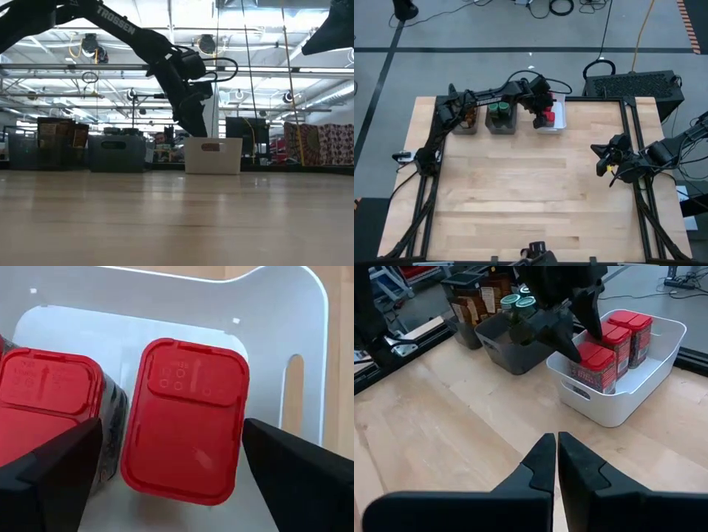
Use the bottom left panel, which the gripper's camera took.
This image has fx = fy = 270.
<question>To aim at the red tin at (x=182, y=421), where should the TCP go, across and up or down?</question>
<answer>Right by 0.4 cm, up by 0.6 cm</answer>
